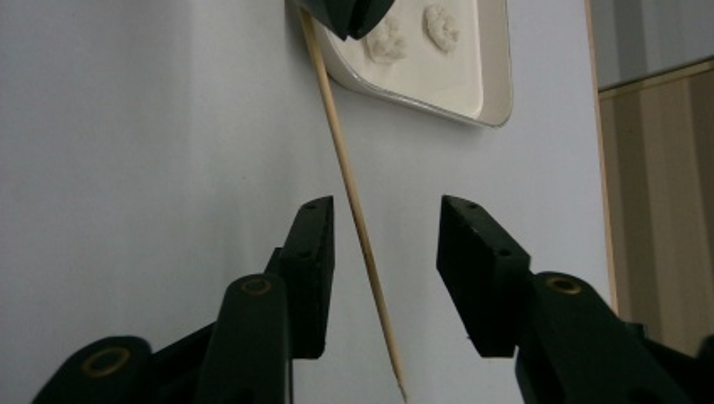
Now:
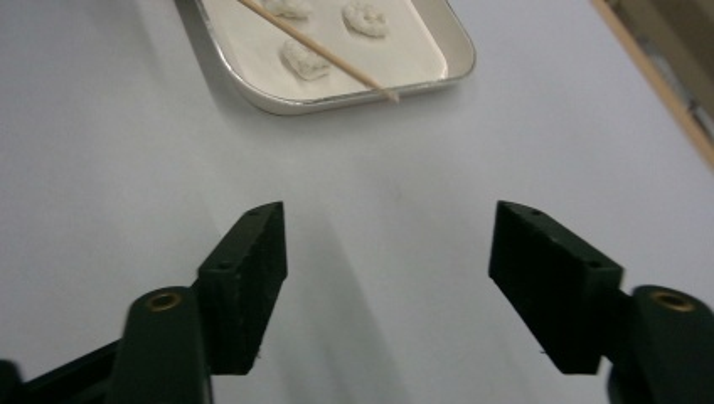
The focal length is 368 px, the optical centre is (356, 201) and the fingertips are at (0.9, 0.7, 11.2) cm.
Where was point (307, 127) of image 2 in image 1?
[356, 106]
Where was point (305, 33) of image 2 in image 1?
[388, 13]
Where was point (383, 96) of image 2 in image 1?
[429, 111]
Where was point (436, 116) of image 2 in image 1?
[457, 148]
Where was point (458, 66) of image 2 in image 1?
[492, 114]
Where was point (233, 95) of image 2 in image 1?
[301, 34]
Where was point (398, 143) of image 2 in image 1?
[420, 158]
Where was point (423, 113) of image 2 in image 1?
[448, 140]
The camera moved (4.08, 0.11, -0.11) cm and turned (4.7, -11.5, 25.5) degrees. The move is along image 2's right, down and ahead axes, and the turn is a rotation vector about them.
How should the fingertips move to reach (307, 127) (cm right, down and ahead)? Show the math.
In image 1: (356, 106)
Lens distortion: small
Without the rotation = (356, 106) rotated by (-4.7, 11.5, -25.5) degrees = (393, 129)
Disparity in x = 393 − 307 = 86 px
Pixels from centre = 393 − 356 = 37 px
Depth = (focal length × move right − pixels from centre × move ahead) ÷ disparity = (368 × 4.08 − 37 × (-0.11)) ÷ 86 = (1501.44 − (-4.07)) ÷ 86 = 1505.51 ÷ 86 = 17.5 cm
Right of the camera = (x − centre x) × depth ÷ focal length = (307 − 356) × 17.5 ÷ 368 = -2.3 cm
Down from the camera = (y − centre y) × depth ÷ focal length = (127 − 201) × 17.5 ÷ 368 = -3.5 cm
Offset = (right, down, depth) − fingertips = (-2.3, -3.5, 17.5) − (0.9, 0.7, 11.2) = (-3.2, -4.2, 6.3) cm
Between the fingers? no
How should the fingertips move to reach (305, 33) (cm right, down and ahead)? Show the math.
In image 1: (388, 13)
Lens distortion: small
Without the rotation = (388, 13) rotated by (-4.7, 11.5, -25.5) degrees = (382, 35)
Disparity in x = 382 − 305 = 77 px
Pixels from centre = 382 − 356 = 26 px
Depth = (focal length × move right − pixels from centre × move ahead) ÷ disparity = (368 × 4.08 − 26 × (-0.11)) ÷ 77 = (1501.44 − (-2.86)) ÷ 77 = 1504.3 ÷ 77 = 19.5 cm
Right of the camera = (x − centre x) × depth ÷ focal length = (305 − 356) × 19.5 ÷ 368 = -2.7 cm
Down from the camera = (y − centre y) × depth ÷ focal length = (33 − 201) × 19.5 ÷ 368 = -8.9 cm
Offset = (right, down, depth) − fingertips = (-2.7, -8.9, 19.5) − (0.9, 0.7, 11.2) = (-3.6, -9.6, 8.3) cm
Between the fingers? no
